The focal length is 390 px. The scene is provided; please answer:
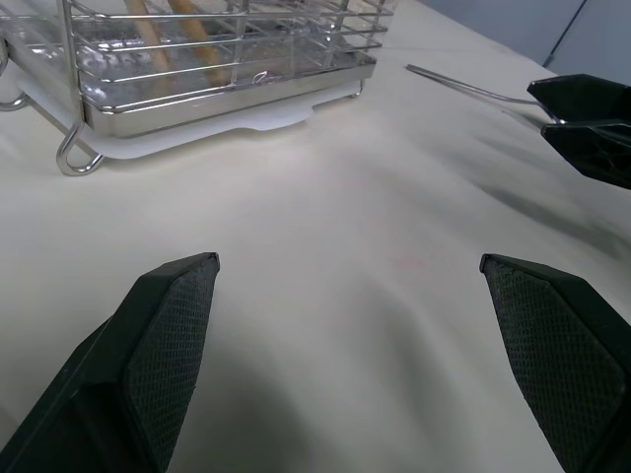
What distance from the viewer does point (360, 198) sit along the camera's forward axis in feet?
0.65

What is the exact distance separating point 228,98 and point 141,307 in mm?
148

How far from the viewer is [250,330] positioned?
0.12 meters

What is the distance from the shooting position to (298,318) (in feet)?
0.43

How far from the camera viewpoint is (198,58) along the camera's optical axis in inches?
6.74

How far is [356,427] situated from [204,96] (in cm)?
15.4

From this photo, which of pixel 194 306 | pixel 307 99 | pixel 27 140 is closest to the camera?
pixel 194 306

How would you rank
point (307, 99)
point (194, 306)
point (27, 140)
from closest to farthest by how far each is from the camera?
1. point (194, 306)
2. point (27, 140)
3. point (307, 99)

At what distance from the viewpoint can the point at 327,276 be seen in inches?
5.91

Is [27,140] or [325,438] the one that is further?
[27,140]

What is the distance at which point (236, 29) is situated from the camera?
0.573ft

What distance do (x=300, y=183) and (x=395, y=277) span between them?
68 millimetres

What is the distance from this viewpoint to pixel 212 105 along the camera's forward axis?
18.7cm

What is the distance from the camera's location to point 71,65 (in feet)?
0.46

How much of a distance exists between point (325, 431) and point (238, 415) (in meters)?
0.03

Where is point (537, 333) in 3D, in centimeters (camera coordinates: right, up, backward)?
(4.5, -1.9, -7.8)

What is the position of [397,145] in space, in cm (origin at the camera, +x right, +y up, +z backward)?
(5.3, 6.1, -25.5)

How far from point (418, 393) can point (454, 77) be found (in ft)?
1.27

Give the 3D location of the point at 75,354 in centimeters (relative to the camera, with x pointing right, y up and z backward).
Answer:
(-4.0, -1.9, -6.4)

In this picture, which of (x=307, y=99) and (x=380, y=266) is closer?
(x=380, y=266)

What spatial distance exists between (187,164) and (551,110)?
0.27 metres

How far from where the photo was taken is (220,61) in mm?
180

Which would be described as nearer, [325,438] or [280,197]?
[325,438]
